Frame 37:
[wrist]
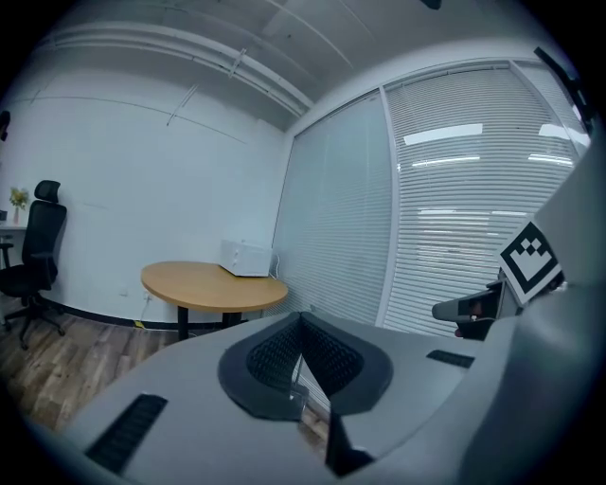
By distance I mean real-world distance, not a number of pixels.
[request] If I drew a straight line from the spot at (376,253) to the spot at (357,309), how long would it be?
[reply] about 0.31 meters
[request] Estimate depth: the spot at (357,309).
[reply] about 0.69 meters
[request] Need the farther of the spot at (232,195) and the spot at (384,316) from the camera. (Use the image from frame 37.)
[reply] the spot at (232,195)
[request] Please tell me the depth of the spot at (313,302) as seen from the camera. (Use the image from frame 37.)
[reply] about 0.91 meters
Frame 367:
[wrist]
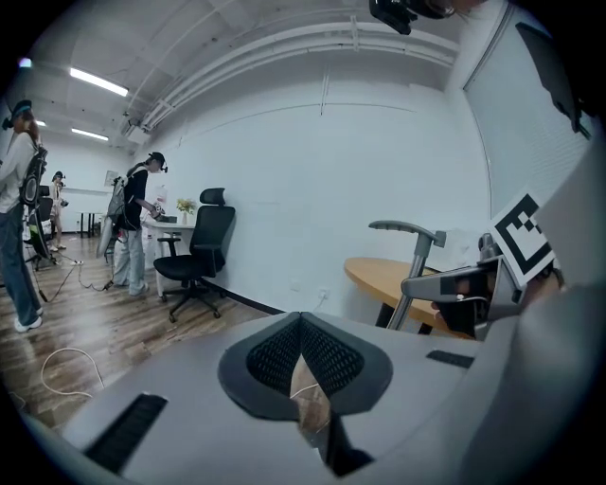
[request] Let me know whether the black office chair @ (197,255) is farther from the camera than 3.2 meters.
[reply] no
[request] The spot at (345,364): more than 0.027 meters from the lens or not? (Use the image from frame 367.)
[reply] yes
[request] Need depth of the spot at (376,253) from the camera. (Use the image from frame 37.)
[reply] about 0.67 meters
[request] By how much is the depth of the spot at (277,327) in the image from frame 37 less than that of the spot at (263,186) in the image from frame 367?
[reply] 1.17 meters
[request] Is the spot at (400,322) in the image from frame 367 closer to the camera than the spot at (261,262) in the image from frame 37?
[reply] yes
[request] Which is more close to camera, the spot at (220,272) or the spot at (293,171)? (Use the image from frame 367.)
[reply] the spot at (293,171)
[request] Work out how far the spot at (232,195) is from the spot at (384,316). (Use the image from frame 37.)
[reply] about 1.57 meters
